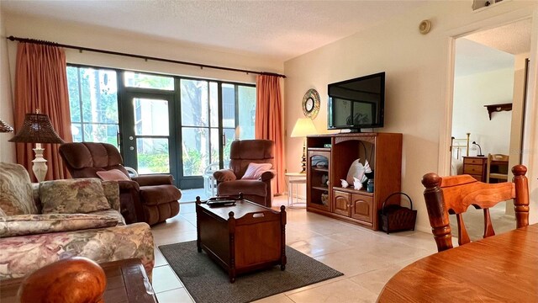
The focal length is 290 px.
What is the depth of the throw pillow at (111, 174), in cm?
331.4
